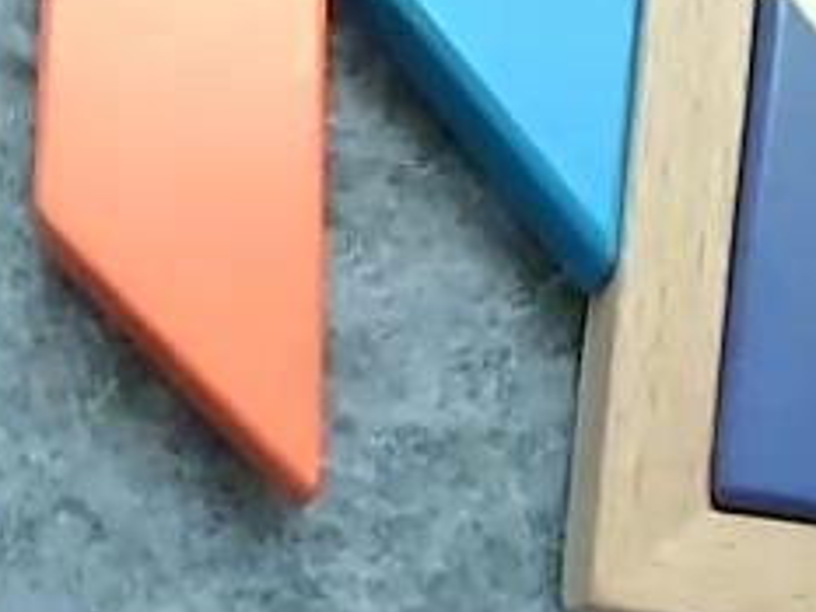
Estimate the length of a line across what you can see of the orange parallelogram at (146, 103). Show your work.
True size ≈ 2.4 cm
Edges: (40, 103), (323, 103)
Size in the image = 323 - 40 = 283 px
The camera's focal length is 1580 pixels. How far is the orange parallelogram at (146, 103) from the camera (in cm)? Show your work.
Distance = focal length × true size / size in the image = 1580 × 2.4 / 283 = 13.4 cm
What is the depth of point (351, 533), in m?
0.141
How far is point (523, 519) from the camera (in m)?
0.142
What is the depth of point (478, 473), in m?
0.142
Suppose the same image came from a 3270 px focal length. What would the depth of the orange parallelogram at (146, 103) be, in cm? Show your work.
Distance = focal length × true size / size in the image = 3270 × 2.4 / 283 = 27.7 cm
